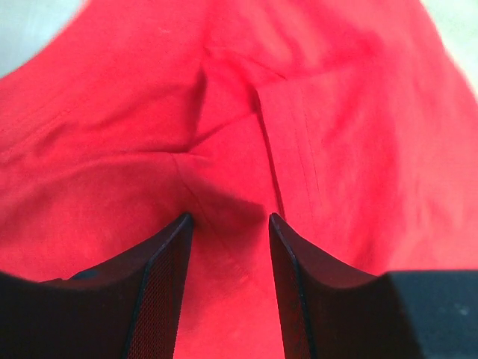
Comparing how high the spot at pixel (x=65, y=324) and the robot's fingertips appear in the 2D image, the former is lower.
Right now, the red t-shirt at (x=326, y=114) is 0.077 meters from the gripper tips.
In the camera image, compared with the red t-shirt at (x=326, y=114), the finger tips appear lower.
